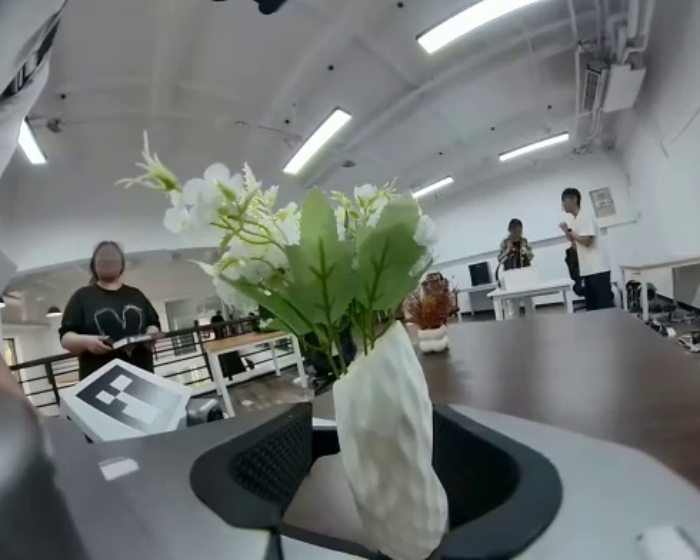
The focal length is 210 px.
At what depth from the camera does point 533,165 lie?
10.744 feet

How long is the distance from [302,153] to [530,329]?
2.731 metres

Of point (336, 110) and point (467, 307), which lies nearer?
point (336, 110)

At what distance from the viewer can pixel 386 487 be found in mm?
87

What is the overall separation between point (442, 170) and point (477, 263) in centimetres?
212.0

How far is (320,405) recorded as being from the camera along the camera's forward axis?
18.53 inches

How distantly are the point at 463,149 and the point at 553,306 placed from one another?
11.808 feet

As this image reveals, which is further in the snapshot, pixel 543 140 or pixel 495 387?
pixel 543 140

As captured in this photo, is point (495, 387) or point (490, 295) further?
point (490, 295)

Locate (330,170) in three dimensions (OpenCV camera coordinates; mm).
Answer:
(-379, -2020, 3804)

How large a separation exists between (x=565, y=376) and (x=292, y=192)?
4548 mm

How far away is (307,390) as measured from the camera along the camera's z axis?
2254 millimetres

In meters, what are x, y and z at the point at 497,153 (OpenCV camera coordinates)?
(2.766, -2.507, 3.300)

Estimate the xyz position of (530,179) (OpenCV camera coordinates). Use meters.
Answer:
(3.635, -2.166, 3.366)

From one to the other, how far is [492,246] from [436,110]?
3001 millimetres

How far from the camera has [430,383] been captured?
45.3 centimetres

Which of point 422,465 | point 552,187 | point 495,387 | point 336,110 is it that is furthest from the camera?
point 552,187

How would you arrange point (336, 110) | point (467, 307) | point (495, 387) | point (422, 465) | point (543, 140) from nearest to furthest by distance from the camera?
point (422, 465), point (495, 387), point (336, 110), point (543, 140), point (467, 307)

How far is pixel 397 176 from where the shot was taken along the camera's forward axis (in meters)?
4.251

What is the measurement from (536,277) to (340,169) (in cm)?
354.8

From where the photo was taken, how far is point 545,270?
3.374 meters

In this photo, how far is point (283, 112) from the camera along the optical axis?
2532 mm

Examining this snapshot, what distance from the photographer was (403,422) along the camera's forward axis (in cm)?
9.7
